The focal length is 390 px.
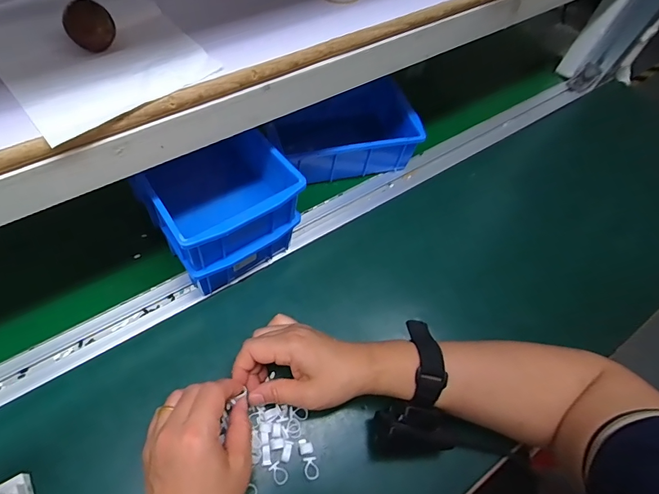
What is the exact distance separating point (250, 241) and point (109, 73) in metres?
0.188

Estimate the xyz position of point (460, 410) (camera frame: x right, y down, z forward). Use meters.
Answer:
(0.115, 0.147, 0.366)

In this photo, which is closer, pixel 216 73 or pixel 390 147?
pixel 216 73

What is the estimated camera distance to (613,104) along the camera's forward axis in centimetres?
77.8

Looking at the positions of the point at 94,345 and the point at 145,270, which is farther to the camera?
the point at 145,270

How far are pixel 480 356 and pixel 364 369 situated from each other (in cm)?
10.6

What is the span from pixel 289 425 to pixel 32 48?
0.369 meters

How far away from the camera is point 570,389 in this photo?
0.359m

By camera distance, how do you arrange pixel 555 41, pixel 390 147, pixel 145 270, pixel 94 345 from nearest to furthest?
pixel 94 345 < pixel 390 147 < pixel 145 270 < pixel 555 41

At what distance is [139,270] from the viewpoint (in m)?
0.602

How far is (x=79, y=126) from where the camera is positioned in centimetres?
23.6

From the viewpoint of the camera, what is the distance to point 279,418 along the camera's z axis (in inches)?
14.37

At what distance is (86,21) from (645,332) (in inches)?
54.98

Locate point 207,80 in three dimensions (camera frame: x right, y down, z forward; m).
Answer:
(-0.088, -0.119, 0.276)

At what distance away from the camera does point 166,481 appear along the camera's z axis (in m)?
0.266

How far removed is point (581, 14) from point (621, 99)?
17.3 cm

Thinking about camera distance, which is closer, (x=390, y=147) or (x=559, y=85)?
(x=390, y=147)

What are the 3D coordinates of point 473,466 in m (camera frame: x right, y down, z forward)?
(0.133, 0.206, 0.385)

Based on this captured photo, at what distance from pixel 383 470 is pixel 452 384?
106 millimetres

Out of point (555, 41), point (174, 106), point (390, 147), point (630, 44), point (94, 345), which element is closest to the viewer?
point (174, 106)

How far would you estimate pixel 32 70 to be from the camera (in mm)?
254

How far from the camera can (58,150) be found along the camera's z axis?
23.1cm

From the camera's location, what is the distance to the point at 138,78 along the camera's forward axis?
0.267 m
